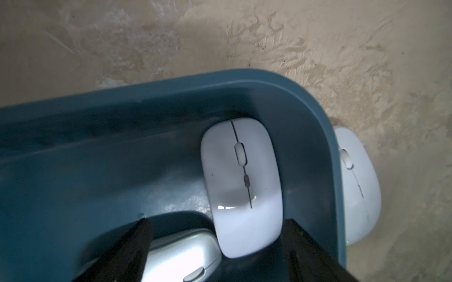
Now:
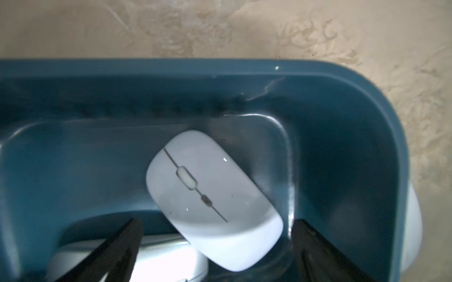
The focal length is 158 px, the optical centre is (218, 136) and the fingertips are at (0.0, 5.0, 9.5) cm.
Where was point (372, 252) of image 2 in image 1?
[325, 226]
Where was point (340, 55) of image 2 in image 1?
[288, 45]
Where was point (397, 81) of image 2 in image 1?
[346, 61]
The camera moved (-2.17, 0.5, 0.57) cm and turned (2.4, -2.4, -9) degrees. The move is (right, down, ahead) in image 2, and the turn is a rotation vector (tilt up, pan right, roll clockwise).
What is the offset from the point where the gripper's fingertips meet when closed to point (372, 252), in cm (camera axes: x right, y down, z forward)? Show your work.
In image 1: (325, 226)
Lens distortion: small
Without the rotation = (325, 226) rotated by (-2.4, 2.4, 9) degrees = (321, 255)
Parallax in x = 321 − 372 = -51 px
Pixels from centre = 321 − 218 = 103 px
Depth = (focal length × move right − pixels from centre × move ahead) ÷ parallax = (158 × (-2.17) − 103 × 0.57) ÷ (-51) = (-342.86 − 58.71) ÷ (-51) = -401.57 ÷ (-51) = 7.9 cm
Right of the camera ≈ 7.7 cm
Down from the camera ≈ 5.4 cm
From the fingertips = (right, down, depth) − fingertips = (7.7, 5.4, 7.9) − (0.0, 5.0, 9.5) = (7.7, 0.4, -1.6) cm
Is that point where the fingertips would close? no
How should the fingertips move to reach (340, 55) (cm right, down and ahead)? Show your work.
In image 1: (288, 45)
Lens distortion: small
Without the rotation = (288, 45) rotated by (-2.4, 2.4, 9) degrees = (307, 64)
Parallax in x = 307 − 340 = -33 px
Pixels from centre = 307 − 218 = 89 px
Depth = (focal length × move right − pixels from centre × move ahead) ÷ parallax = (158 × (-2.17) − 89 × 0.57) ÷ (-33) = (-342.86 − 50.73) ÷ (-33) = -393.59 ÷ (-33) = 11.9 cm
Right of the camera ≈ 9.2 cm
Down from the camera ≈ -5.8 cm
From the fingertips = (right, down, depth) − fingertips = (9.2, -5.8, 11.9) − (0.0, 5.0, 9.5) = (9.2, -10.8, 2.4) cm
Is that point where the fingertips would close? no
